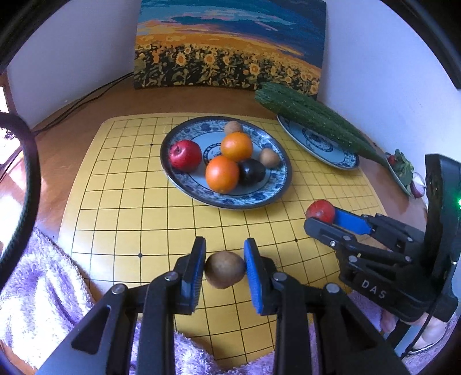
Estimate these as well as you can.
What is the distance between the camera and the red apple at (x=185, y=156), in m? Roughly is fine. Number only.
0.16
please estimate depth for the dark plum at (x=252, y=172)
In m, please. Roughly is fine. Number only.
0.16
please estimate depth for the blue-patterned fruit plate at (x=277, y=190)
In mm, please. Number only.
175
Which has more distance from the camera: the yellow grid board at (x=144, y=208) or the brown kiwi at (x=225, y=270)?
yellow grid board
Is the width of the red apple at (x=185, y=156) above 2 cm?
Yes.
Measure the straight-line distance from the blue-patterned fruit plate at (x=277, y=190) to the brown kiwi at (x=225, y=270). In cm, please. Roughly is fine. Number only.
10
